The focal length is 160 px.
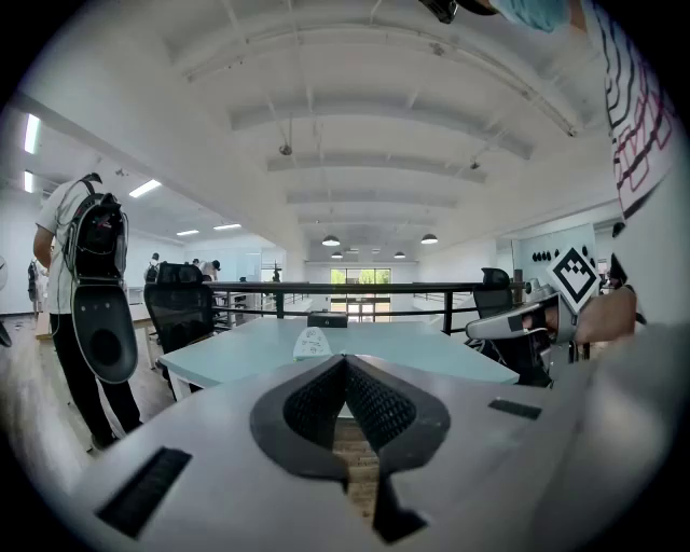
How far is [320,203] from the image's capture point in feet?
15.607

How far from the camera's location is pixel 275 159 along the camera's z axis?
3088mm

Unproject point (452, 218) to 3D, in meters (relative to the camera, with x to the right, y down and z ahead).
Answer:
(3.762, -2.008, 4.889)

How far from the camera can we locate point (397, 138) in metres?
2.687

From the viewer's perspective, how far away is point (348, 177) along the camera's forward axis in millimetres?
3840

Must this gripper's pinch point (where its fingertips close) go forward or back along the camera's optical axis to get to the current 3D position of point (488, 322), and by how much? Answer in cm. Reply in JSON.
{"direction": "forward", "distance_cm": 5.4}

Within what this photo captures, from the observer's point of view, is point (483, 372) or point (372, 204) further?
point (372, 204)

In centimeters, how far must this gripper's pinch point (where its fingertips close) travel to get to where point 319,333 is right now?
61.4

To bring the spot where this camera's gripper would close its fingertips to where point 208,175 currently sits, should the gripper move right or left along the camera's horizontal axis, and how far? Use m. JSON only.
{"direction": "left", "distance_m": 2.004}

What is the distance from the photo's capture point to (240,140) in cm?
223.1

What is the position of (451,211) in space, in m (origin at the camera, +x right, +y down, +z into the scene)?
(3.715, -2.227, 4.848)

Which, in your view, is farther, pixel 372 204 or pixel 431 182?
pixel 372 204

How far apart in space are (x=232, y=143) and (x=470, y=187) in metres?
5.830

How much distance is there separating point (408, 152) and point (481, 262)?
12.191 feet

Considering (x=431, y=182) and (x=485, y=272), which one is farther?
(x=431, y=182)

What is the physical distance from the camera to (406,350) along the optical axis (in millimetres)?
625

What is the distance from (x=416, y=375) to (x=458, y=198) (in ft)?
19.833

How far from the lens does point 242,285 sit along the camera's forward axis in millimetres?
1260

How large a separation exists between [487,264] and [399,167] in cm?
367.9

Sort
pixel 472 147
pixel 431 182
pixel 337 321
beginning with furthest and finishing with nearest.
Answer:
1. pixel 431 182
2. pixel 472 147
3. pixel 337 321

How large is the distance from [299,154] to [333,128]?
0.977 m

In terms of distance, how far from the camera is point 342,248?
640.3 cm

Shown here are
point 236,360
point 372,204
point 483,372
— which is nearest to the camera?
point 483,372

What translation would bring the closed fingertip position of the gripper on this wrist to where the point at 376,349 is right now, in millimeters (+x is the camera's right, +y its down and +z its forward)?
(132, 261, 541)

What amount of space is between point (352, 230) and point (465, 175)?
4.122 metres

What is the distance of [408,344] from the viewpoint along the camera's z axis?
0.694 metres

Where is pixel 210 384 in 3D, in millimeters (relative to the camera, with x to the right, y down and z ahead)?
(-386, 315, 342)
